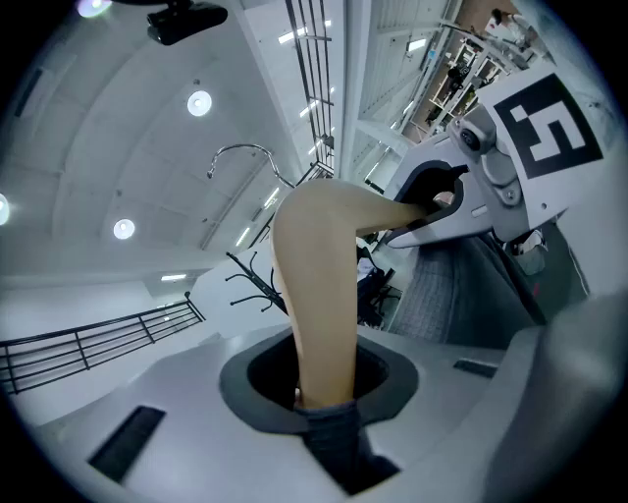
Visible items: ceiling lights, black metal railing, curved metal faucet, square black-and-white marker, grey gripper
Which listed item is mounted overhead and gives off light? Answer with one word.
Lights

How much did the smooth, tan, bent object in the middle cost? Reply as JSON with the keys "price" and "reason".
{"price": null, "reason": "The photo can't show what it cost."}

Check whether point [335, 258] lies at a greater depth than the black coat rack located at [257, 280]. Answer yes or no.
No

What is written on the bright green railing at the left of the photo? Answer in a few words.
The railing is black, with no visible writing.

